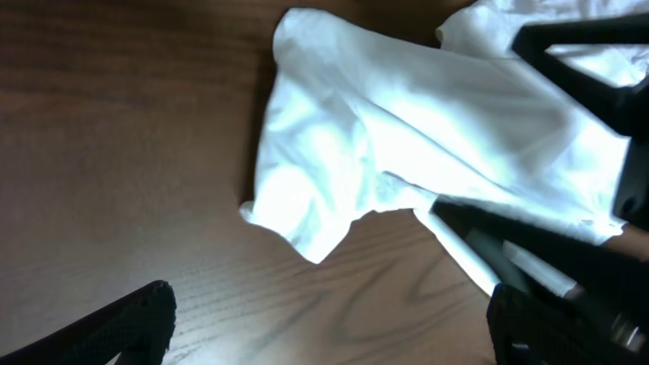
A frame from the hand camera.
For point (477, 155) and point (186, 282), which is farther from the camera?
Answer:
point (477, 155)
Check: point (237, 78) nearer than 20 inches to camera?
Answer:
Yes.
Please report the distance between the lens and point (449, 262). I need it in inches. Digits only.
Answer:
15
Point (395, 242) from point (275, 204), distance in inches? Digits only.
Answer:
6
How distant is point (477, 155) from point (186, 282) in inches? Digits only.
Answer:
12
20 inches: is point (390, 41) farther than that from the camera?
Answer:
No.
